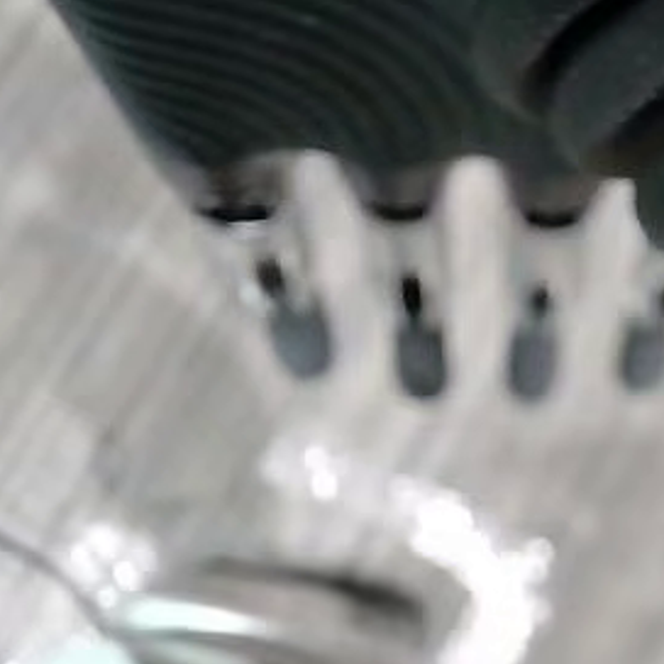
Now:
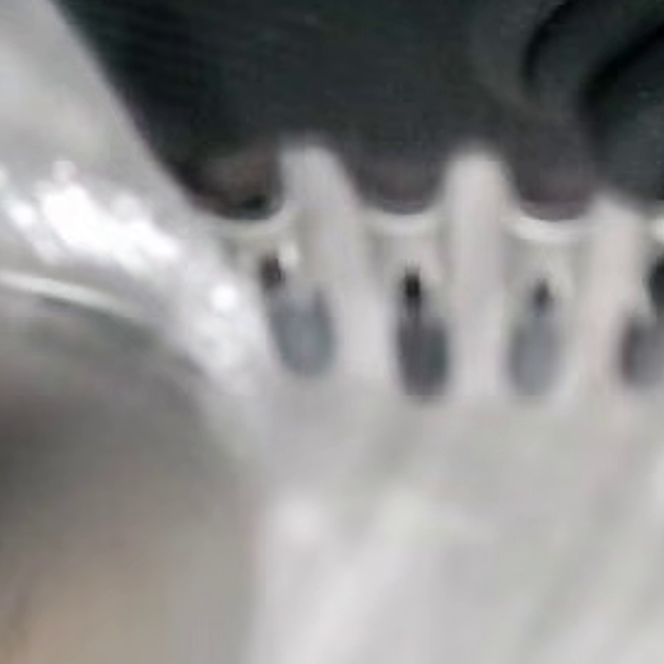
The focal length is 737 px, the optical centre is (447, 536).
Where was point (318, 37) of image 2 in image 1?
on the gripper
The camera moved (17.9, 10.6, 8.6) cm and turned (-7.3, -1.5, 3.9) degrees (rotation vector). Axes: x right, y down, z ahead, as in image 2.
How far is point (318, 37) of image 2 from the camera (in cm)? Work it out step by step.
In image 1: it moves with the camera, so can't triangulate
Estimated depth ≈ 7.1 cm
